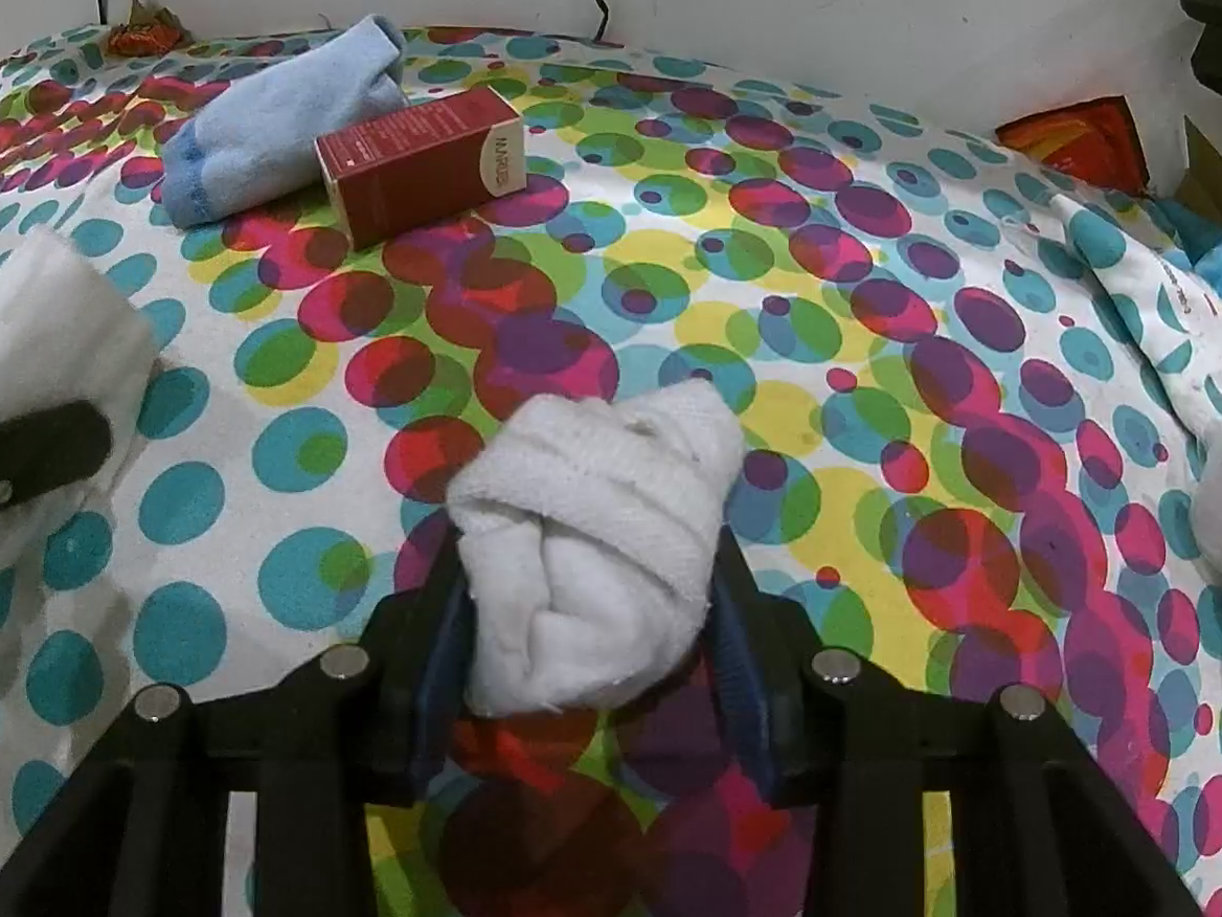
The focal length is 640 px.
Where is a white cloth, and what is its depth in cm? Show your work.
Position in the image: (587, 514)
Endpoints: (463, 563), (716, 536)
Size in pixels = sqrt((716 - 463)^2 + (563 - 536)^2) = 254 px
Physical size: about 4.0 cm
Depth = focal length * physical size / size in pixels = 640 * 4.0 / 254 = 10.1 cm
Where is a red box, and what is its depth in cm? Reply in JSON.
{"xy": [419, 164], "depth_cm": 18.0}
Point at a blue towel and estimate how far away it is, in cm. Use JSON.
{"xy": [244, 150], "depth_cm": 18.8}
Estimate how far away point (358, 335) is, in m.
0.17
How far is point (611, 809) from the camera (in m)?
0.10
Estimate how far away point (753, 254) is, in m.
0.19
